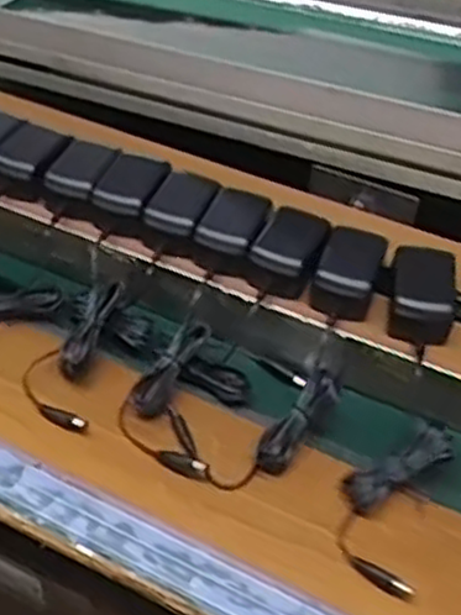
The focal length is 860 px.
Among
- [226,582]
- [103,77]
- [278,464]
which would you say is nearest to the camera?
[226,582]

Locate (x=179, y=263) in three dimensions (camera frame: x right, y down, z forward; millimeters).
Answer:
(-37, -32, 622)

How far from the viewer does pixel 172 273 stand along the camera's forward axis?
0.623 metres

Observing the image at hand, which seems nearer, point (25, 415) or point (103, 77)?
point (25, 415)

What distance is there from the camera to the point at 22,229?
0.658 meters

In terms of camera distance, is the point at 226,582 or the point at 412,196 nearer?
the point at 226,582

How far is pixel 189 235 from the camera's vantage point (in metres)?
0.614

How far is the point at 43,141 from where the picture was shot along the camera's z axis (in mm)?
663

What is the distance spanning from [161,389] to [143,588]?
137 millimetres

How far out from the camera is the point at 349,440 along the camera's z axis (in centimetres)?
59.3

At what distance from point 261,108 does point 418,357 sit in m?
0.260

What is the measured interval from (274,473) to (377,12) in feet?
1.582

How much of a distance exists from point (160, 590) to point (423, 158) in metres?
0.369

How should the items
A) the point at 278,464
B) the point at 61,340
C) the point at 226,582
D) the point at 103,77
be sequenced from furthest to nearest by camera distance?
the point at 103,77 → the point at 61,340 → the point at 278,464 → the point at 226,582

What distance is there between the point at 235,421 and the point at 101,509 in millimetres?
113

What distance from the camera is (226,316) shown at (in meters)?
0.610

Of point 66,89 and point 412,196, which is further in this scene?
point 66,89

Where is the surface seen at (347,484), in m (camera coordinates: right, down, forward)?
(0.074, 0.112, 0.542)

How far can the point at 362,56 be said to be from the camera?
768 mm

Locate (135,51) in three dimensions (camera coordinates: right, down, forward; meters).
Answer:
(-0.081, -0.219, 0.732)

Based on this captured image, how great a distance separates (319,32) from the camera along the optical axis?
2.656 ft

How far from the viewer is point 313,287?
58.7cm
